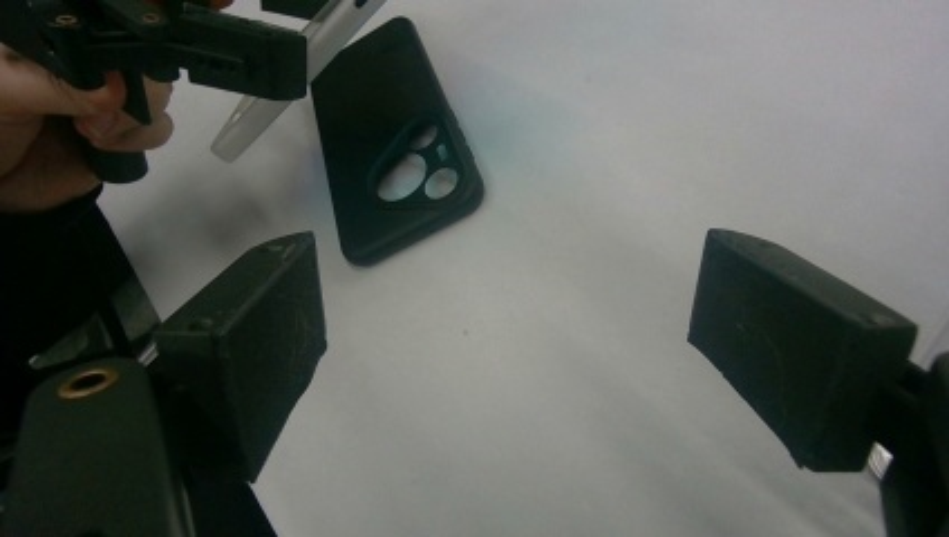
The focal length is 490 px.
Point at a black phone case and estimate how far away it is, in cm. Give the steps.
Pixel: (386, 121)
Endpoints: (327, 166), (452, 110)
Span in pixels = √((452 − 327)² + (166 − 110)²) = 137 px
Actual span ≈ 7.5 cm
Distance = focal length × actual span / span in pixels = 490 × 7.5 / 137 = 26.8 cm
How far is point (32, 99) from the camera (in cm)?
19.5
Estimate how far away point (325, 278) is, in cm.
24.8
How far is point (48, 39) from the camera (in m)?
0.159
